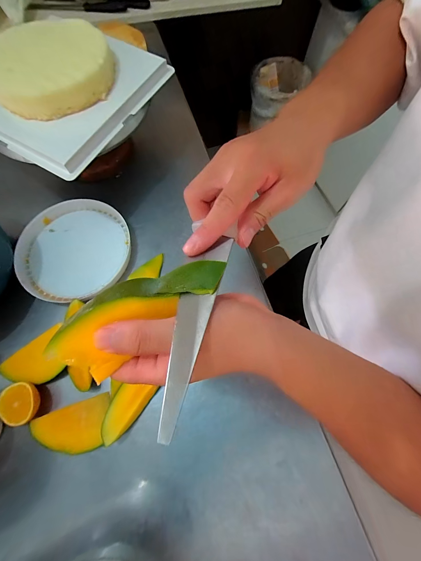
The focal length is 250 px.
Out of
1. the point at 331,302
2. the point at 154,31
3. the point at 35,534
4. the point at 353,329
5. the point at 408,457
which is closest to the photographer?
the point at 408,457

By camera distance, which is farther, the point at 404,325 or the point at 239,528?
the point at 239,528

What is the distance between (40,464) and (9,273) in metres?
0.434

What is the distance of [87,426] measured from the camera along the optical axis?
0.371 metres

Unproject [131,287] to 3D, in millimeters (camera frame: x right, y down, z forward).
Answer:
(-50, 4, 155)

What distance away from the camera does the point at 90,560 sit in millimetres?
329

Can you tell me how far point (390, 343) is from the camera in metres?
0.230

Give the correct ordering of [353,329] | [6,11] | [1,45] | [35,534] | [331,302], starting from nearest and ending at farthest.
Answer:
[353,329] → [331,302] → [1,45] → [35,534] → [6,11]

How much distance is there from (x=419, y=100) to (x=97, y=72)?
0.419 meters

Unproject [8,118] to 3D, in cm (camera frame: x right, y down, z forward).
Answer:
(-31.5, -25.3, 38.5)

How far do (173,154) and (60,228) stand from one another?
1.090ft

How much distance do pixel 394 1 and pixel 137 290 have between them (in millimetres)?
347

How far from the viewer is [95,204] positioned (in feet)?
1.605

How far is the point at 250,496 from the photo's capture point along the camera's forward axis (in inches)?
13.73

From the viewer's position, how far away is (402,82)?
0.244 metres

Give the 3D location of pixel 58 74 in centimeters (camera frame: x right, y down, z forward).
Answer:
(-21.8, -29.6, 35.5)

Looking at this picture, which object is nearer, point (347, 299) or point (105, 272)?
point (347, 299)

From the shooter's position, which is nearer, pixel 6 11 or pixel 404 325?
pixel 404 325

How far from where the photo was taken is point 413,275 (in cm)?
20.5

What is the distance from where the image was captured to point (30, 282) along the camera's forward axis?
0.439m

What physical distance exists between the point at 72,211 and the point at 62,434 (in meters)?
0.392

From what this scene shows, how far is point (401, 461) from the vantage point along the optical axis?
164 millimetres

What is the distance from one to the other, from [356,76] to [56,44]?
1.460ft
